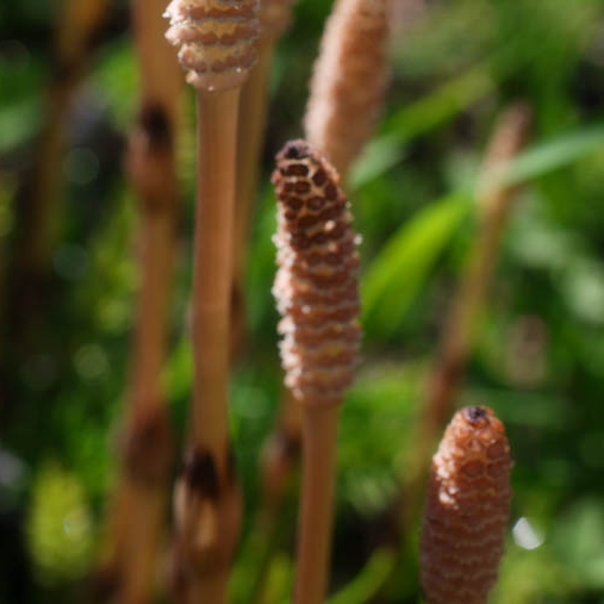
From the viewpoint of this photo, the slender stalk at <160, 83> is 20.9 cm away.
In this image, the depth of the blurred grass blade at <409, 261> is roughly 24.0 cm.
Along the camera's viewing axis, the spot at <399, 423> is 28.0 cm out.
